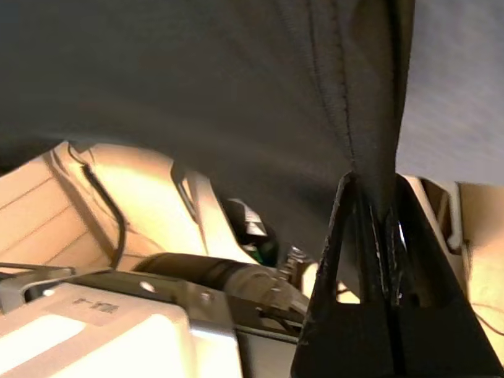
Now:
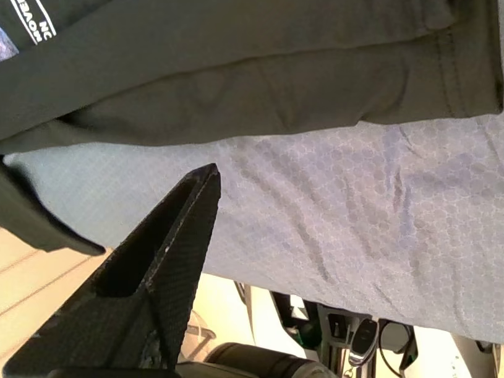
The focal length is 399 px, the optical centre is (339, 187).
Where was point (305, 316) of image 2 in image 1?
[262, 232]
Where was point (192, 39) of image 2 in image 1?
out of view
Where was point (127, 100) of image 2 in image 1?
out of view
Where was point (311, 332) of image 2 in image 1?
[272, 251]
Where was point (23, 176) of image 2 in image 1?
out of view
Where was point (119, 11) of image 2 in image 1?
out of view
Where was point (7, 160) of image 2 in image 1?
out of view
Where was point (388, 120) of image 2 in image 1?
out of view
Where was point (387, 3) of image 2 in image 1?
out of view
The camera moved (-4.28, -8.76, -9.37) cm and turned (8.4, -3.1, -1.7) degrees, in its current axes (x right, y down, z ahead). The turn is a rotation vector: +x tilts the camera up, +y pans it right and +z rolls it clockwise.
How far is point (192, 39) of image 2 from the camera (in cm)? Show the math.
Match in image 1: out of view, so can't triangulate
Depth ≈ 22.6 cm
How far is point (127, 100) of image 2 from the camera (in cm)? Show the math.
Match in image 1: out of view, so can't triangulate
Depth ≈ 28.1 cm
